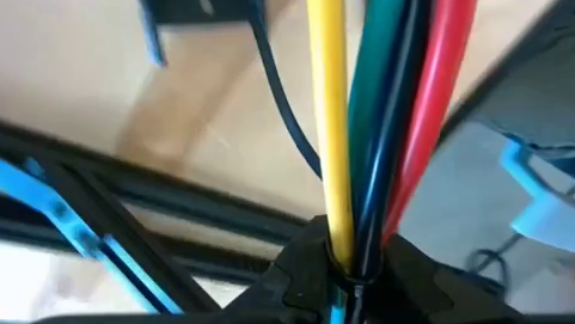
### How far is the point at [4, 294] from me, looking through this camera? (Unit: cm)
32.7

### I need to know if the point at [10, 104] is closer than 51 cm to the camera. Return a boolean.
True

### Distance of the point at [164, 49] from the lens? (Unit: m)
0.225

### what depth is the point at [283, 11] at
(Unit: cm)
22.6

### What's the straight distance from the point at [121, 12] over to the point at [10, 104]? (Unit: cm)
8.4

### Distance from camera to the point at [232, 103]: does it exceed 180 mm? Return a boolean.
True

